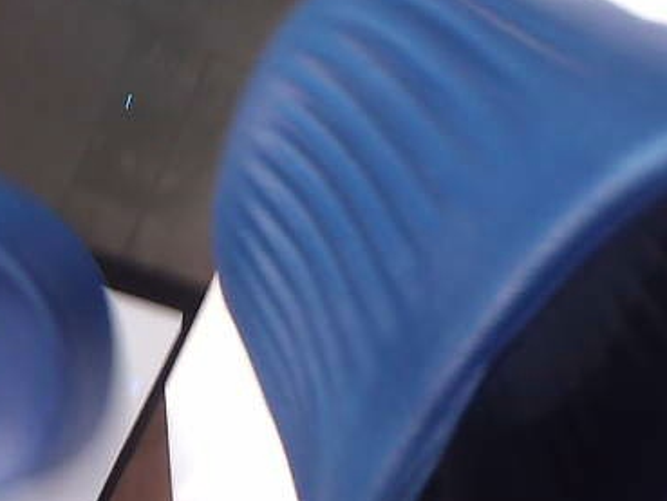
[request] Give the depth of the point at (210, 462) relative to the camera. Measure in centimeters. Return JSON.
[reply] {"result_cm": 55.1}
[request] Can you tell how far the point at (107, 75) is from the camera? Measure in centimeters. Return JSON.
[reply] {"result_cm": 286.2}
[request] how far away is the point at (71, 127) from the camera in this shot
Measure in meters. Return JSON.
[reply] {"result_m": 2.903}
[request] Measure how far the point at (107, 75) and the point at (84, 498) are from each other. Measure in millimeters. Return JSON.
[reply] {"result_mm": 1986}
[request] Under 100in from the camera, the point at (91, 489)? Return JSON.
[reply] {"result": true}
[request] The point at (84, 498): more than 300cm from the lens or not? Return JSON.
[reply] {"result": false}
